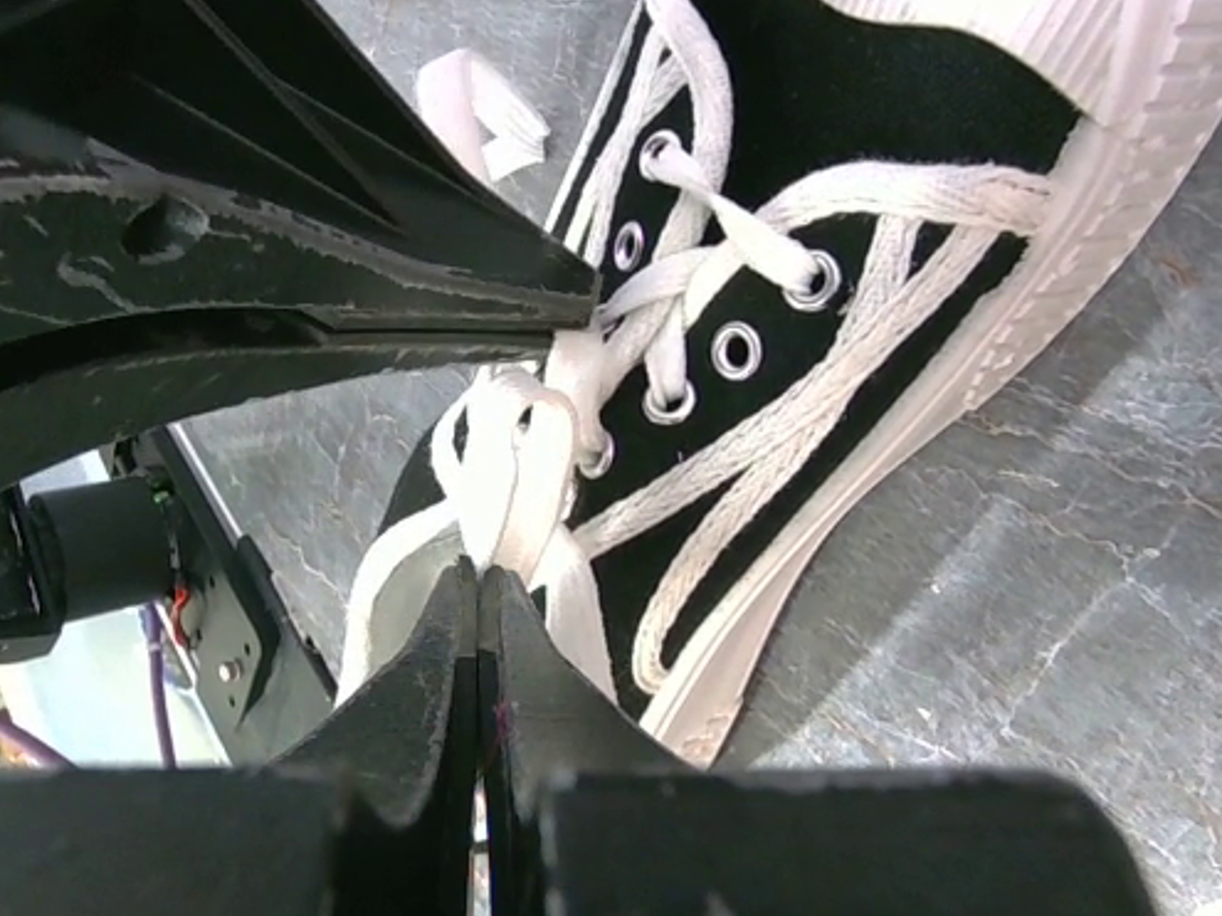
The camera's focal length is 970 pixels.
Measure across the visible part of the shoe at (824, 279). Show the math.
True size ≈ 8.5 cm
Edges: (574, 160), (1015, 371)
Apparent size = √((1015 - 574)² + (371 - 160)²) = 489 px
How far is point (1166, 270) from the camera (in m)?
0.145
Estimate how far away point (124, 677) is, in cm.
61.4
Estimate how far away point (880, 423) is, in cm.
14.2
